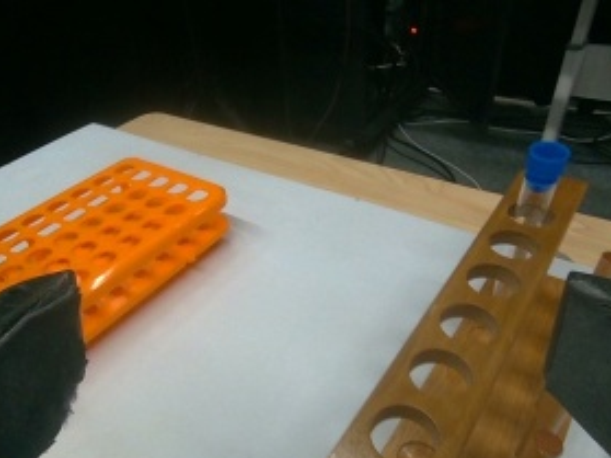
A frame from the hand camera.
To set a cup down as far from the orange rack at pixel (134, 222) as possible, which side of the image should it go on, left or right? right
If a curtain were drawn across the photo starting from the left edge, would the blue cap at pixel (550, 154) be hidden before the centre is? no
